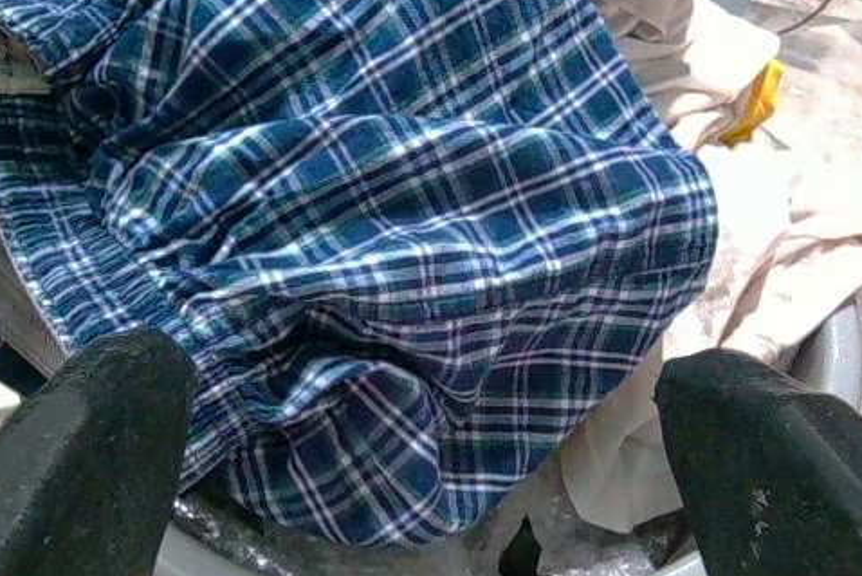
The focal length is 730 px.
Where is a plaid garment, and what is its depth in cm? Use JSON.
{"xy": [366, 163], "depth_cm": 19.4}
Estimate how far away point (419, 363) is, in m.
0.204
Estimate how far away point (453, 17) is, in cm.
21.0
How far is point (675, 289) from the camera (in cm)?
21.9
